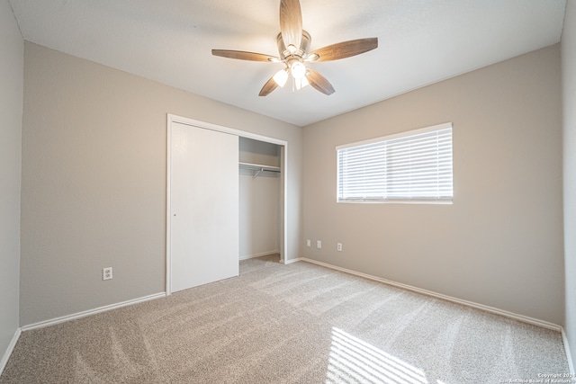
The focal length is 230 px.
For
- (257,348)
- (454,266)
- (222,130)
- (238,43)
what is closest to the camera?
(257,348)

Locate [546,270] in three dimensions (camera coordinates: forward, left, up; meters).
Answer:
(1.96, -2.21, -0.67)

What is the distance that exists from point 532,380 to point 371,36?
102 inches

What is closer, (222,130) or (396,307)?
(396,307)

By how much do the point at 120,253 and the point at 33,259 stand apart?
0.59 metres

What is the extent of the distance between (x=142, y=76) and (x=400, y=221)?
11.3 feet

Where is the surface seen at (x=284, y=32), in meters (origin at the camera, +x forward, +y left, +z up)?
(1.56, 0.02, 1.08)

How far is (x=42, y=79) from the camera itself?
6.53ft

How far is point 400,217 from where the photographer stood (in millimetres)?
2891

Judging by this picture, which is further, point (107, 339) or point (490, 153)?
point (490, 153)

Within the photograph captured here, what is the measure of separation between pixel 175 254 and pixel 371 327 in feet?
7.30

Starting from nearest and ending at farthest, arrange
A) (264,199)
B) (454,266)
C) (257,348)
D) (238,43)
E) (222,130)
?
(257,348)
(238,43)
(454,266)
(222,130)
(264,199)

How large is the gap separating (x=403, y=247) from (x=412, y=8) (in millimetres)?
2407

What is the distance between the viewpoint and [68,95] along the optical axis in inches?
82.8

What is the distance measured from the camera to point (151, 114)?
2.58 m

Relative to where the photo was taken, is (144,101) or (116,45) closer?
(116,45)

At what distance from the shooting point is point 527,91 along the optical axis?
6.77 ft

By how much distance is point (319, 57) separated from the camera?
1803 mm

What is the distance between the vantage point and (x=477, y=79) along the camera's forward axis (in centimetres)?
233

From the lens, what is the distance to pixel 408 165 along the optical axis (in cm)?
286

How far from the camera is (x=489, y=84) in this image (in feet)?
7.43

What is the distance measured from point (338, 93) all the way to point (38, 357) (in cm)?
359

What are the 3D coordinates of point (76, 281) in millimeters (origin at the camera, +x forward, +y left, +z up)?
(2105, 1933, -824)
